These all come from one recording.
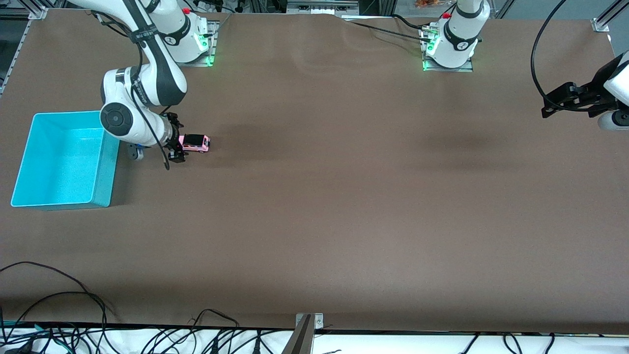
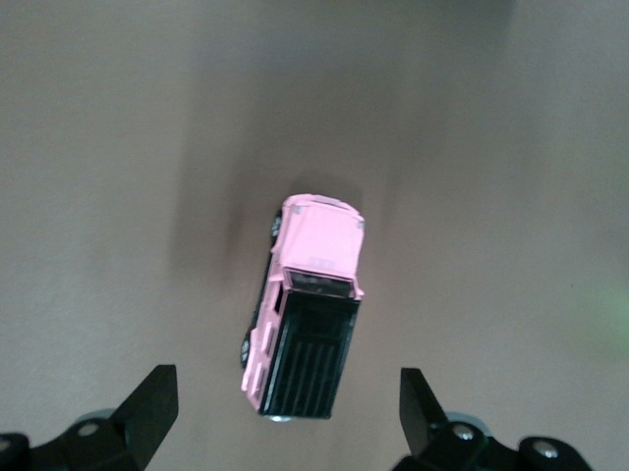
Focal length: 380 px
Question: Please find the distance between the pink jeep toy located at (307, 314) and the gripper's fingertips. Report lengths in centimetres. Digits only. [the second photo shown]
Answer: 4.1

